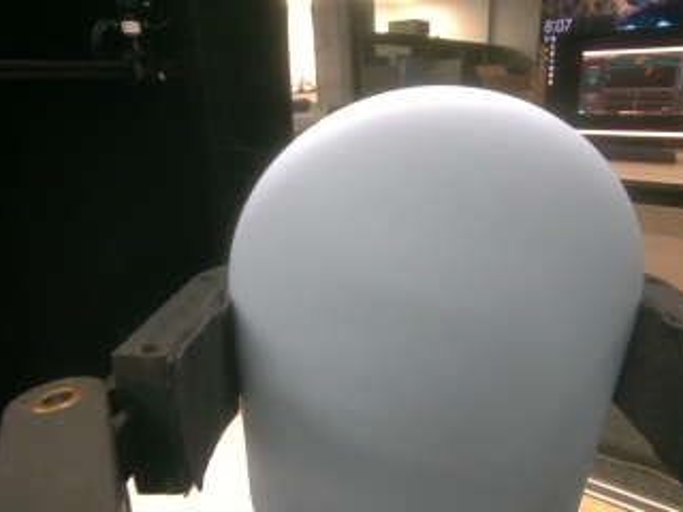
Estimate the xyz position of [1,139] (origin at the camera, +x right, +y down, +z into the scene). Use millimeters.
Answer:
(-722, -249, 1047)

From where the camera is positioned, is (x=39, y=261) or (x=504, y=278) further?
(x=39, y=261)

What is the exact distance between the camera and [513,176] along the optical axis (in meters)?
0.07

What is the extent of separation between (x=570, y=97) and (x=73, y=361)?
1.79 meters

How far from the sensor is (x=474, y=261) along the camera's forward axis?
0.238ft

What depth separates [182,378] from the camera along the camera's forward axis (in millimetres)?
70

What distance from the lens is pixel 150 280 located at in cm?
138.5

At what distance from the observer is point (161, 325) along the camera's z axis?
0.252 feet

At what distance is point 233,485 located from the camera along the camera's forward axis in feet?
1.45

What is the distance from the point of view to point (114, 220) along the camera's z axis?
128.0cm

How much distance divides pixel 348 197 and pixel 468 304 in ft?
0.09

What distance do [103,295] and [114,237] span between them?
15.6cm

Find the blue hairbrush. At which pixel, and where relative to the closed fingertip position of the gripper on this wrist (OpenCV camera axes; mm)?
(436,310), offset (-3, 2, -37)

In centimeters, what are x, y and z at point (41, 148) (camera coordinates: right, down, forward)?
(-68.1, -24.7, 111.3)

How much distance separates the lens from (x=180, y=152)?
1.40 meters

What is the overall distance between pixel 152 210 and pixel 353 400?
1.40m

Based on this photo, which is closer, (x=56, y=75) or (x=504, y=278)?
(x=504, y=278)

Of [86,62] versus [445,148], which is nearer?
[445,148]
